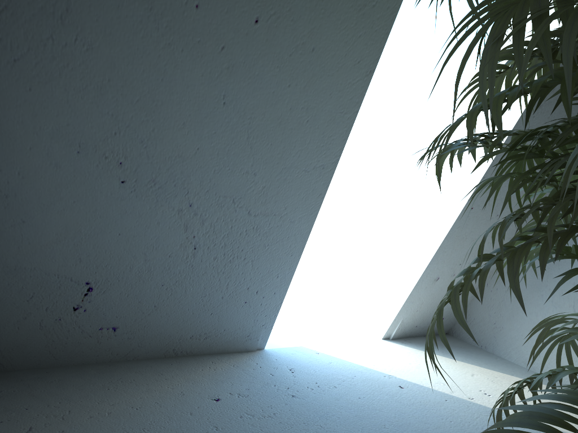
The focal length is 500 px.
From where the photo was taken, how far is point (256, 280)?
206cm

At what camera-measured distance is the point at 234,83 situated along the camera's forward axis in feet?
4.73

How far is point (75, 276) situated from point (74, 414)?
0.46m

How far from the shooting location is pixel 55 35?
123 centimetres

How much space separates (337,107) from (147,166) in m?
0.62

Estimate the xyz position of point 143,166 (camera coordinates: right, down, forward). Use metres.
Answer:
(-0.45, -0.16, 1.54)

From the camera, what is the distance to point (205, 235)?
181cm

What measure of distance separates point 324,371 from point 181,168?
112 centimetres

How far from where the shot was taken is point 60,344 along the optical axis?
1986 mm

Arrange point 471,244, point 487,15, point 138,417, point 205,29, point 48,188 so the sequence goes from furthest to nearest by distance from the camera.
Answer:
point 471,244, point 138,417, point 48,188, point 205,29, point 487,15

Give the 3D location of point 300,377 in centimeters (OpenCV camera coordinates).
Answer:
(5, 67, 209)

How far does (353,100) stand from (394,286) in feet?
4.14

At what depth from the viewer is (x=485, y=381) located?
2145 millimetres

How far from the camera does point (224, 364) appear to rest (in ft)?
7.19

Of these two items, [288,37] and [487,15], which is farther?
[288,37]

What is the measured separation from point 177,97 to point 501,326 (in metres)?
1.94

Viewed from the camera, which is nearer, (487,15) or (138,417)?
(487,15)

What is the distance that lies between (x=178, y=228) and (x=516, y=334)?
5.55ft

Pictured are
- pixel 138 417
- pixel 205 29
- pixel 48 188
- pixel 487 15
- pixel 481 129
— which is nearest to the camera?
pixel 487 15

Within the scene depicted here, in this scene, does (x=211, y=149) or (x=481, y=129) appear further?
(x=481, y=129)

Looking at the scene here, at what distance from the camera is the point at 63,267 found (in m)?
1.72

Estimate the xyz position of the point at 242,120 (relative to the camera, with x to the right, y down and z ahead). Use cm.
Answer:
(-14, -29, 153)

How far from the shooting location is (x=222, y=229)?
1812 mm
